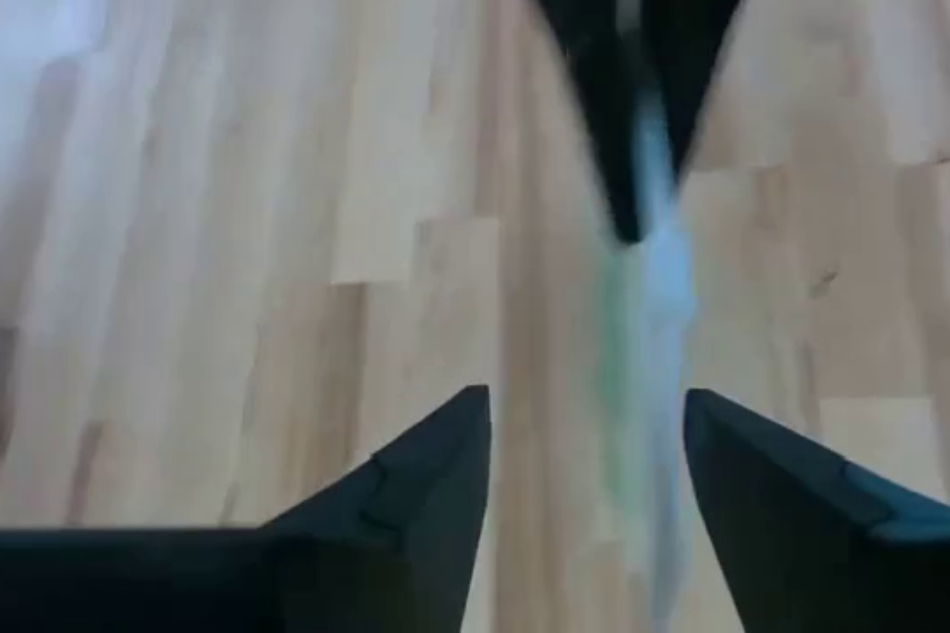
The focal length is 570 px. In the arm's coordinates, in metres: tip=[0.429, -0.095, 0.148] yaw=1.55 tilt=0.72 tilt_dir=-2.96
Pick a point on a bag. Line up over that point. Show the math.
Bag: at (653, 352)
Spot straight below the gripper: (626, 481)
Error right in the picture ≈ 0.015 m
Error up in the picture ≈ 0.054 m
Picture right, in the arm's axes = (cos(yaw), sin(yaw)) = (cos(1.55), sin(1.55)) = (0.021, 1.000)
Picture up, in the arm's axes = (-sin(yaw), cos(yaw)) = (-1.000, 0.021)
Move = error right × picture right + error up × picture up = 0.015 × (0.021, 1.000) + 0.054 × (-1.000, 0.021) = (-0.054, 0.016) m
New position = tip + move = (0.429, -0.095) + (-0.054, 0.016) = (0.375, -0.079) m
Length of the move = √((-0.054)² + 0.016²) = 0.056 m
Lined up before the move (within 0.02 m)? 0.056 ≥ 0.02, so no
